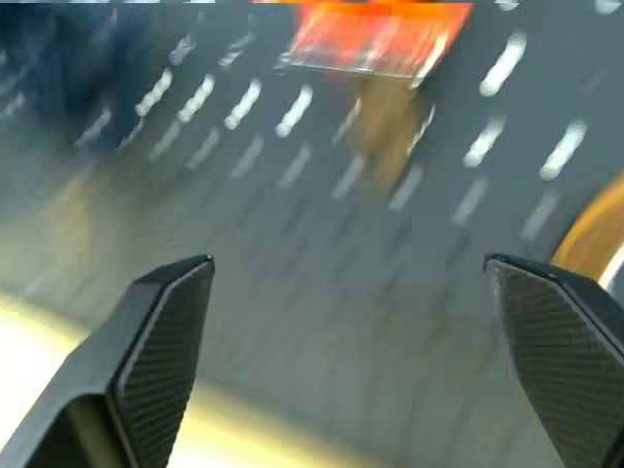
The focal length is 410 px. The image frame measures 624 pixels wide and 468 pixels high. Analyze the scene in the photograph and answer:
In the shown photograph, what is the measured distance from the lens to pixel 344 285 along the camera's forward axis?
0.163 metres

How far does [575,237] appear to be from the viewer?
0.124m

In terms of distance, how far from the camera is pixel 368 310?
0.537 ft

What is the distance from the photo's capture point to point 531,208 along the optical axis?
0.126 metres

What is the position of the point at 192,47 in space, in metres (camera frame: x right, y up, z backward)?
(-0.045, 0.070, -0.149)

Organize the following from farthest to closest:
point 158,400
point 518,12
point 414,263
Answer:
point 414,263, point 518,12, point 158,400

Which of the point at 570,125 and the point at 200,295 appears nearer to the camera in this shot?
the point at 200,295

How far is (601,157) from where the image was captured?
0.370ft

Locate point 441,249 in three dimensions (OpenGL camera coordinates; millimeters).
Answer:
(45, -5, -140)

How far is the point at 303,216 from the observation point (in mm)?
155

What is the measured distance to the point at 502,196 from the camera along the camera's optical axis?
0.126 metres

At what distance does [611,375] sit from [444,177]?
3.15 inches

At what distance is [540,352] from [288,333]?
0.398 feet

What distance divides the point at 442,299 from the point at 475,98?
7.1cm

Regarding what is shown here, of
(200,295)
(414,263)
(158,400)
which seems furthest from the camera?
(414,263)

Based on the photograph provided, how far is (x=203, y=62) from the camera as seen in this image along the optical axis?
5.87 inches

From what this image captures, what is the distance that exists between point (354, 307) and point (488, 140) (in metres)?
0.081

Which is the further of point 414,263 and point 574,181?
point 414,263

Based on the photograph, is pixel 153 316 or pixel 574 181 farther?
pixel 574 181

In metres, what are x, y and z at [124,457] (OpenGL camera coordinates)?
(-0.029, -0.034, -0.061)

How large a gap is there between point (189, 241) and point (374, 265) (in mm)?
87

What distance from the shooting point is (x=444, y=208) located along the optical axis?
133 mm
